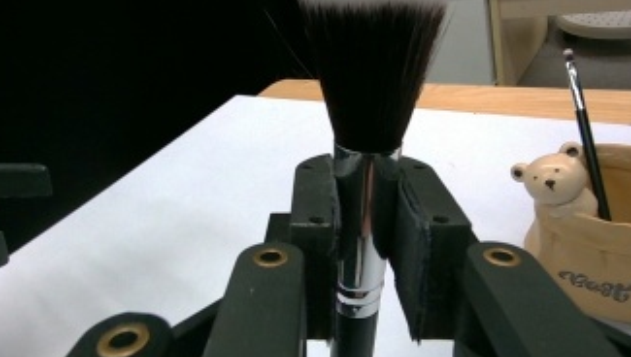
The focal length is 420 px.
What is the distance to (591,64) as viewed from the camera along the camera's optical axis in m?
1.560

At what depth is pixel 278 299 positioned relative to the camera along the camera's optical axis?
5.7 cm

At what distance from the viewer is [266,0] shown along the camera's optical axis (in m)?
1.517

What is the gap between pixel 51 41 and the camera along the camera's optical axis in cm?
110.4

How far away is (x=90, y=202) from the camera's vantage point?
551mm

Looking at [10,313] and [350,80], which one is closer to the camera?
[350,80]

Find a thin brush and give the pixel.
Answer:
[585,136]

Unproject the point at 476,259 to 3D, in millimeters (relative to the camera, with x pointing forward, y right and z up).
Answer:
(68, 26, -13)

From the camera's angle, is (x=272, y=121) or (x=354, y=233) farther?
(x=272, y=121)

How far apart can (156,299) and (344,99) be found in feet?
1.126

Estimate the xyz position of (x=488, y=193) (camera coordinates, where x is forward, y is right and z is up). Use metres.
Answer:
(0.345, 0.143, -0.012)

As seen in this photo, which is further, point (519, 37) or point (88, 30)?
point (519, 37)

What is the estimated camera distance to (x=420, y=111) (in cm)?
48.2

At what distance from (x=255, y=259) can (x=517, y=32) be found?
174.3 centimetres

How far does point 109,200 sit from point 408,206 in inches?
21.16

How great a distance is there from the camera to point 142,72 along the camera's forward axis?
1.315 metres

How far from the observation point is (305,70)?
167.1 cm

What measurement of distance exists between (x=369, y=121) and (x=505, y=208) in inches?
11.31
